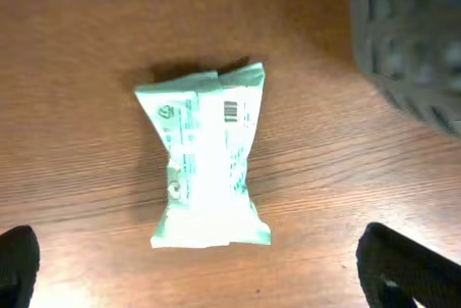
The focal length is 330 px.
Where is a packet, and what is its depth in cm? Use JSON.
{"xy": [202, 106], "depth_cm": 20.9}
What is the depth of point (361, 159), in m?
0.25
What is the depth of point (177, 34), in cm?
22.9
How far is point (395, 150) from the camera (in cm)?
25.3
